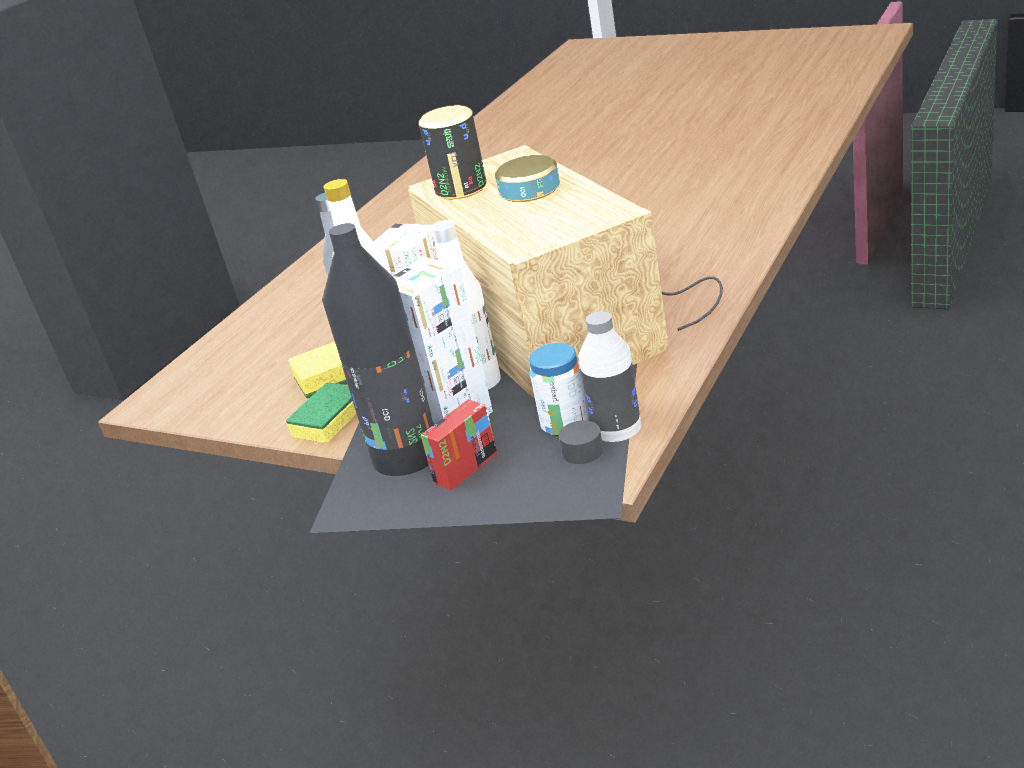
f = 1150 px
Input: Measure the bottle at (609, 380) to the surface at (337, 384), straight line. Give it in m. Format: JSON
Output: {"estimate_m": 0.42}
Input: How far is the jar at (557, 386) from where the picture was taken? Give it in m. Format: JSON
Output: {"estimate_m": 1.36}
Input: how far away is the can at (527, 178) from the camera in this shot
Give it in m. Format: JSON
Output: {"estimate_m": 1.51}
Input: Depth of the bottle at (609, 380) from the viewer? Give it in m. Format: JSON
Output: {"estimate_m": 1.33}
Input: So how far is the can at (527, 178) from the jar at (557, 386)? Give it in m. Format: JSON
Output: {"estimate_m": 0.31}
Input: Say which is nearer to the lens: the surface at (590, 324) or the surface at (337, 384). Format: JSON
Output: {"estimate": "surface at (590, 324)"}
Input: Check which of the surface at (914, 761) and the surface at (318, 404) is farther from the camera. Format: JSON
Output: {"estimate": "surface at (914, 761)"}
